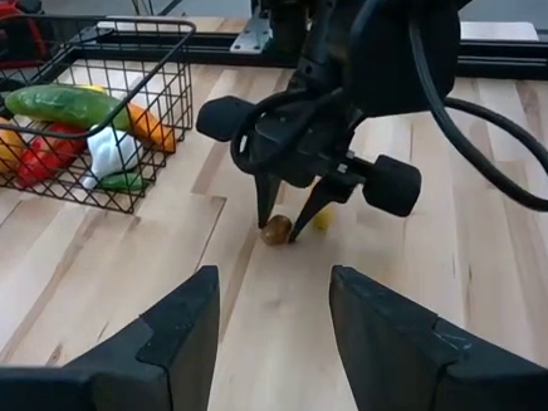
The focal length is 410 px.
The depth offset of pixel (507, 326) relative to pixel (54, 385) is 28.6 cm.
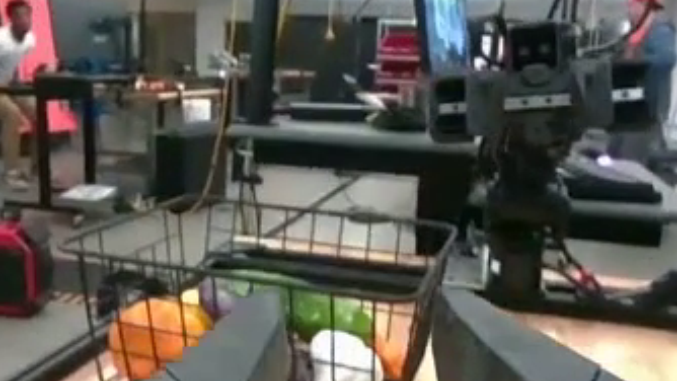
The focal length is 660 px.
The depth offset of pixel (513, 211) relative to pixel (519, 333) is 62.9 cm.
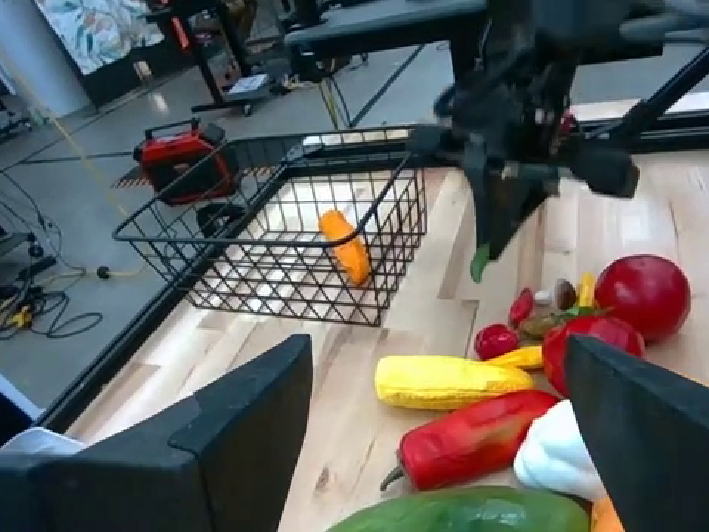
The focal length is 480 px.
The depth offset of pixel (71, 294) relative to pixel (439, 232) is 195.8 cm.
